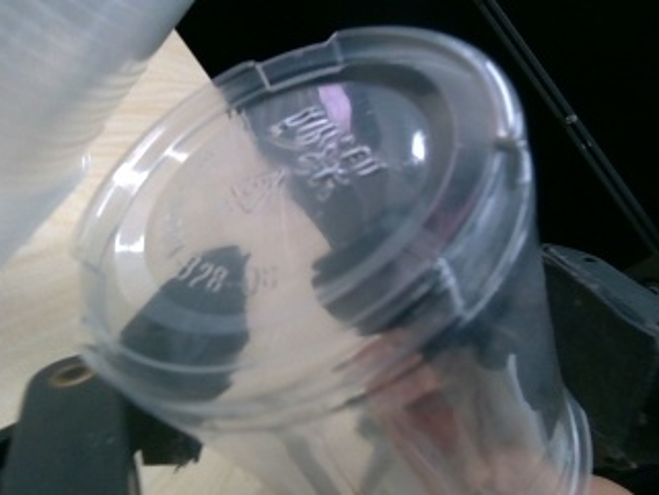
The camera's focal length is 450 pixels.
**What's farther from the viewpoint: the spot at [13, 85] or the spot at [46, 407]?**
The spot at [13, 85]

**What's the camera depth reading for the spot at [153, 118]? Round it.**
About 38 cm

**Camera-to-spot at [46, 421] range? Round it.**
About 6 cm

**What distance is the spot at [515, 44] from the camera at? Round it.**
About 80 cm

**Is it the spot at [631, 50] or the spot at [19, 277] that's closer to the camera?**
The spot at [19, 277]

**Can you measure the spot at [46, 421] to the spot at [153, 118]? Round it.**
About 36 cm

